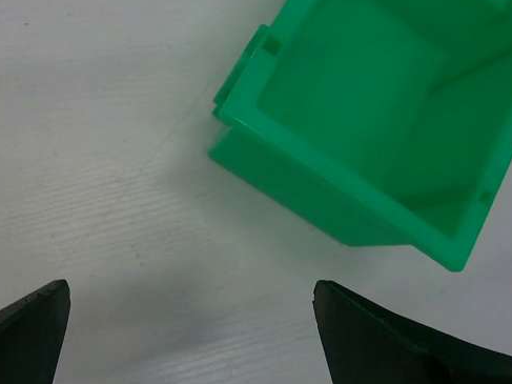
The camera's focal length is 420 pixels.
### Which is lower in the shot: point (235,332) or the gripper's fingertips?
Point (235,332).

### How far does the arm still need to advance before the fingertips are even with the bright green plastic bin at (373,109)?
13.2 cm.

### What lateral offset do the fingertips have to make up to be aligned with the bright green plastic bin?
10.6 cm to the right.

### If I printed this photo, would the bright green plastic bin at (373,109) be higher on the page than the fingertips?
Yes.

